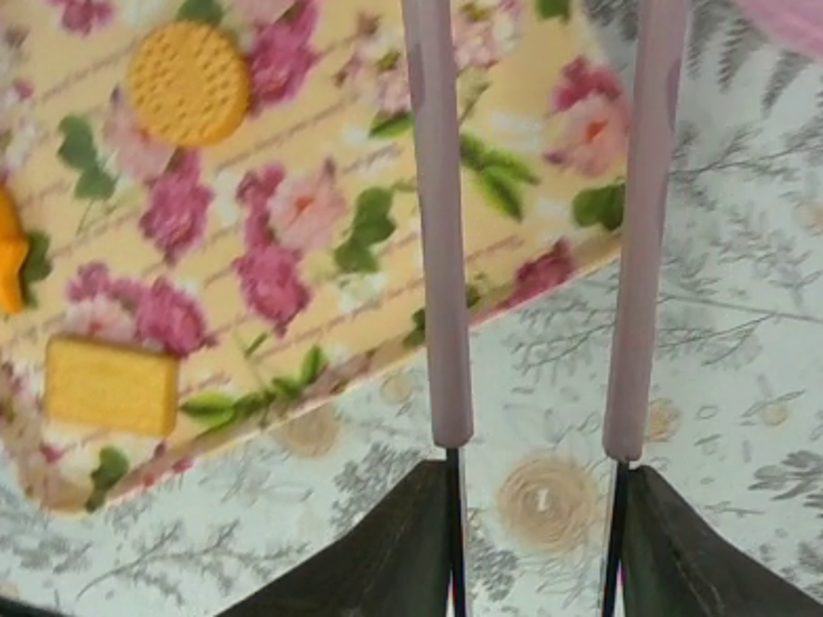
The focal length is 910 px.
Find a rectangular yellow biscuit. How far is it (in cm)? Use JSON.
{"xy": [108, 384], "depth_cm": 37.7}
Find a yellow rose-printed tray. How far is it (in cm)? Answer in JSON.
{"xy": [226, 253], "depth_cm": 37.0}
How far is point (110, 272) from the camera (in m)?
0.38
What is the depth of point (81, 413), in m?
0.38
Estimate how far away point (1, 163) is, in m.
0.38
